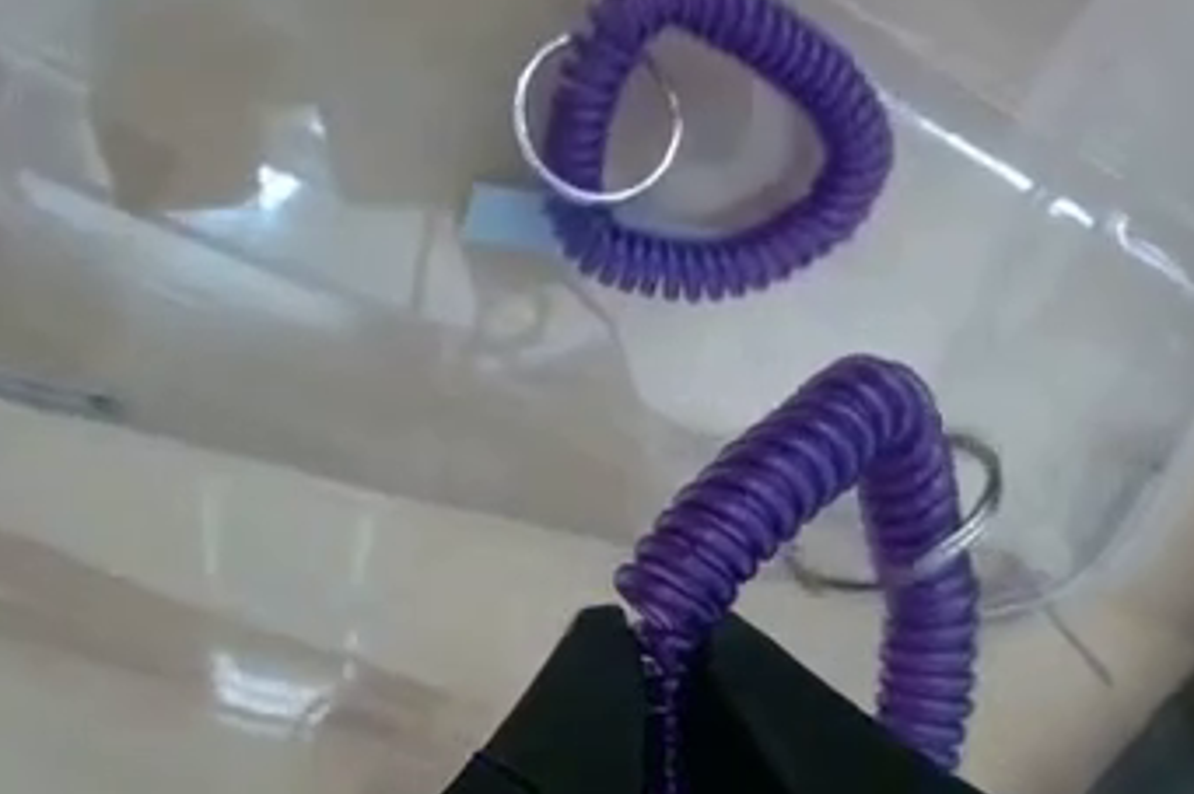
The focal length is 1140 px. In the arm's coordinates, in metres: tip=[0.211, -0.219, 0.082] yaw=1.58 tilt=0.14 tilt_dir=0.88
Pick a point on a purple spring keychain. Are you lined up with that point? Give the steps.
Purple spring keychain: pixel (807, 501)
Going straight down, the gripper lands at: (578, 346)
Error right in the picture ≈ 0.012 m
Error up in the picture ≈ 0.016 m, ignoring height (the point only appears below the landing spot because of the viewpoint)
Picture right, in the arm's axes = (cos(yaw), sin(yaw)) = (cos(1.58), sin(1.58)) = (-0.009, 1.000)
Picture up, in the arm's axes = (-sin(yaw), cos(yaw)) = (-1.000, -0.009)
Move = error right × picture right + error up × picture up = 0.012 × (-0.009, 1.000) + 0.016 × (-1.000, -0.009) = (-0.016, 0.012) m
New position = tip + move = (0.211, -0.219) + (-0.016, 0.012) = (0.195, -0.207) m
Distance to move = √((-0.016)² + 0.012²) = 0.02000 m
Lined up (within 0.02 m)? 0.02000 ≥ 0.02, so no
